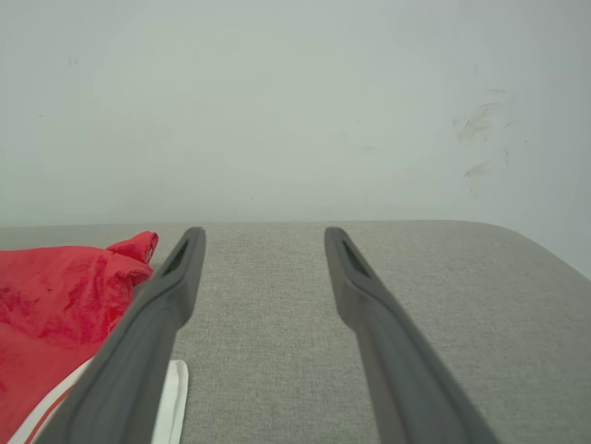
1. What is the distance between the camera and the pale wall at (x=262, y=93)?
Roughly 54.1 cm from the viewpoint.
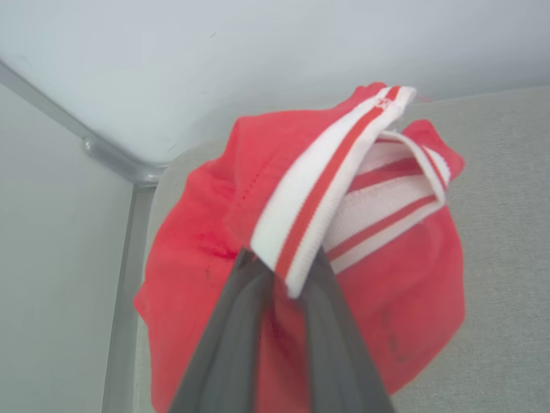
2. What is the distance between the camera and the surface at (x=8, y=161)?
Roughly 46.8 cm from the viewpoint.
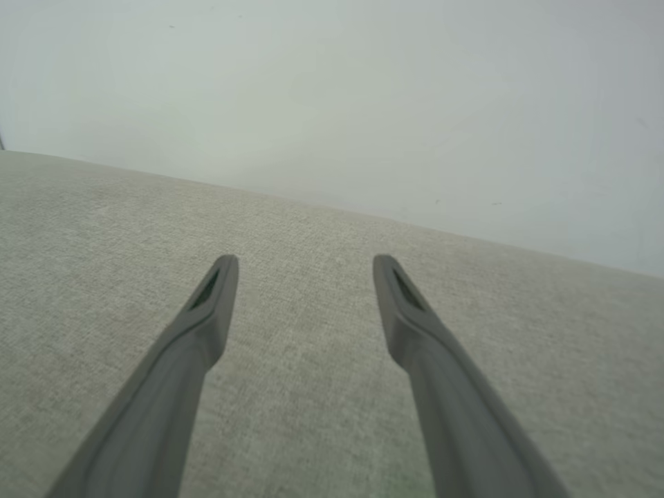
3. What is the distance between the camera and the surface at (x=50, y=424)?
Roughly 10.2 cm from the viewpoint.
